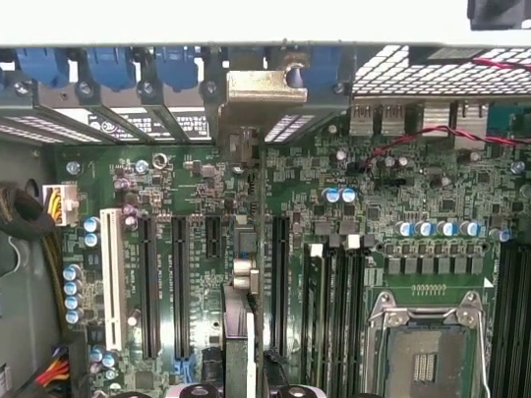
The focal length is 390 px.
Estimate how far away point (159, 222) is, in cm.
23.9
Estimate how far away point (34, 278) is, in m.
0.222
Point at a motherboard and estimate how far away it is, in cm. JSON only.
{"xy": [380, 255], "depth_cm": 24.1}
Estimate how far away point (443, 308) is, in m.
0.242
